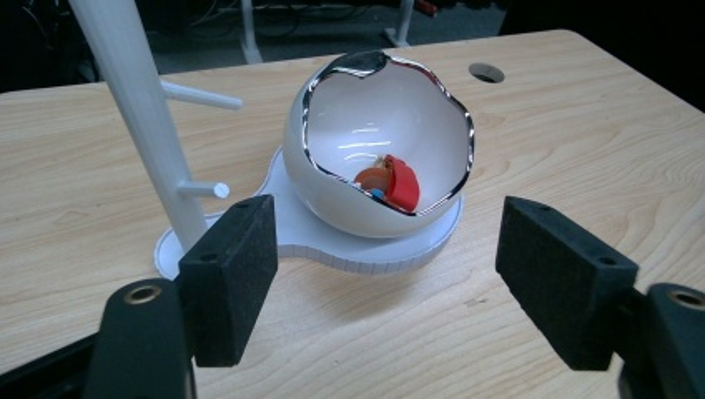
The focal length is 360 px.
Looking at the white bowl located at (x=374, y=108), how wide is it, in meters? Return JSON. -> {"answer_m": 0.13}
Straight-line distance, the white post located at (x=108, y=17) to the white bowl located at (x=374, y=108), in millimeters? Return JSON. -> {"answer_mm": 194}
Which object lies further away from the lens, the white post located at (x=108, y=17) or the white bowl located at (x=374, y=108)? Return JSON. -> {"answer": "white bowl"}
